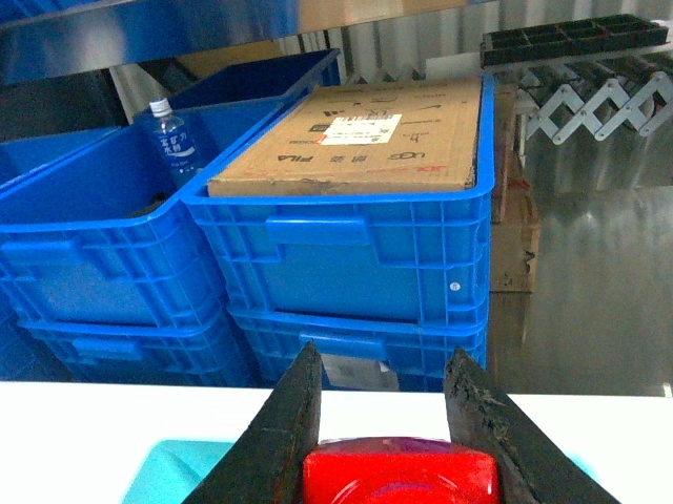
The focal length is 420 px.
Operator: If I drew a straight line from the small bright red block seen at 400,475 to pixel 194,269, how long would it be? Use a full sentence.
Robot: As the crow flies, the small bright red block seen at 400,475 to pixel 194,269 is 45.7 cm.
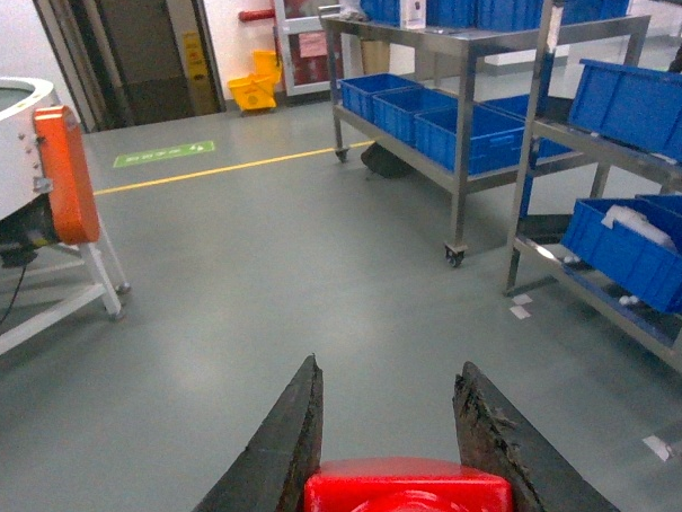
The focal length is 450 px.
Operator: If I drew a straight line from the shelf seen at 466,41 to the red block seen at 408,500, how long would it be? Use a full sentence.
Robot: As the crow flies, the shelf seen at 466,41 to the red block seen at 408,500 is 166.6 cm.
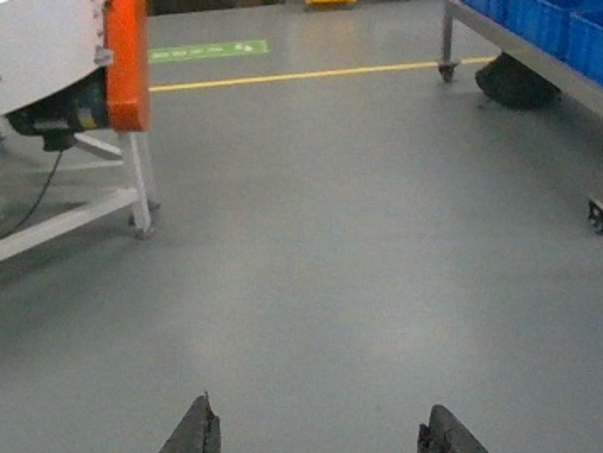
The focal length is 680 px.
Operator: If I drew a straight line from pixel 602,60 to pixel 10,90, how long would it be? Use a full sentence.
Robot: As the crow flies, pixel 602,60 to pixel 10,90 is 167.3 cm.
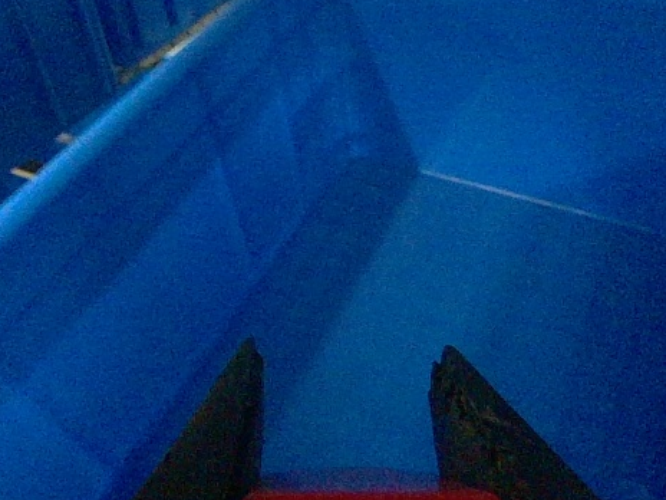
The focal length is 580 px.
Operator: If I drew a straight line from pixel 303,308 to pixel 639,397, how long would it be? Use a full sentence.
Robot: As the crow flies, pixel 303,308 to pixel 639,397 is 18.5 cm.
